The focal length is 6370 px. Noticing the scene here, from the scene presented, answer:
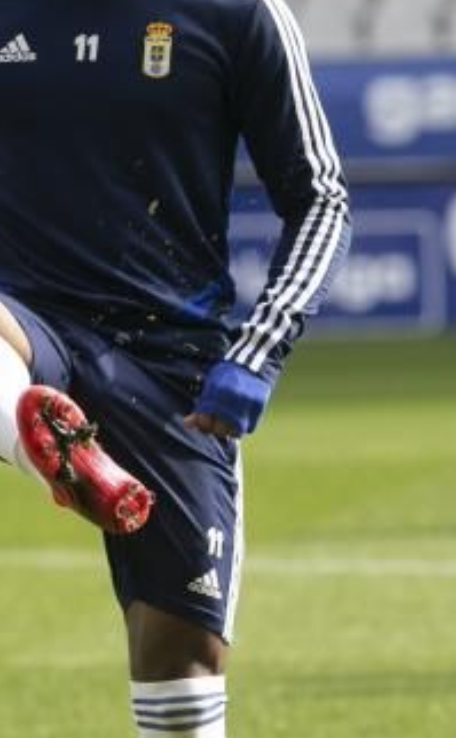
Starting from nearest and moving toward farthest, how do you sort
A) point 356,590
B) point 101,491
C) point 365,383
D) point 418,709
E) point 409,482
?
point 101,491 < point 418,709 < point 356,590 < point 409,482 < point 365,383

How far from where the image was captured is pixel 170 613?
10.5 metres

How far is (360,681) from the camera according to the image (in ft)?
65.4

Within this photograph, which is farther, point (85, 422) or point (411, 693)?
point (411, 693)

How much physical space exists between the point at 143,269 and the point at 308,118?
38 cm

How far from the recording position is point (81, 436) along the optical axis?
9540 mm

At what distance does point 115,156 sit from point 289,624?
1210cm

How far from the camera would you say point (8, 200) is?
10.7 metres

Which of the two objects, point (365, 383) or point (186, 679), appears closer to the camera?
point (186, 679)

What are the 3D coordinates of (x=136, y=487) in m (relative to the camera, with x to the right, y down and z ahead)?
(-0.14, 0.18, 9.54)

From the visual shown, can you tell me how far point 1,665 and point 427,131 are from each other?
34.7 metres

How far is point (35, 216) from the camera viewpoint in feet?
35.0

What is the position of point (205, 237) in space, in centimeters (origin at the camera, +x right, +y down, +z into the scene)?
(-4, -22, 1079)

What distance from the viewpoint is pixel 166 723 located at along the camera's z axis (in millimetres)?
10464

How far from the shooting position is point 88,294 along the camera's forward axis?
10687mm

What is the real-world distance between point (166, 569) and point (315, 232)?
635mm

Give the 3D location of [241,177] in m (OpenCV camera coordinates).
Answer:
(0.10, -1.45, 48.43)

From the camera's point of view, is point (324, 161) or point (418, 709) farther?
point (418, 709)

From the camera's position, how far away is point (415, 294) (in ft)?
183

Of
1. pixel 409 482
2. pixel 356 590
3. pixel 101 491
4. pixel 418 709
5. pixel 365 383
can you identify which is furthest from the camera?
pixel 365 383

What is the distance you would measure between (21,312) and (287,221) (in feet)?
1.75

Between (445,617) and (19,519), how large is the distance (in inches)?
289

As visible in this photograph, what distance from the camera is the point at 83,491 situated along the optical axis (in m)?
9.53
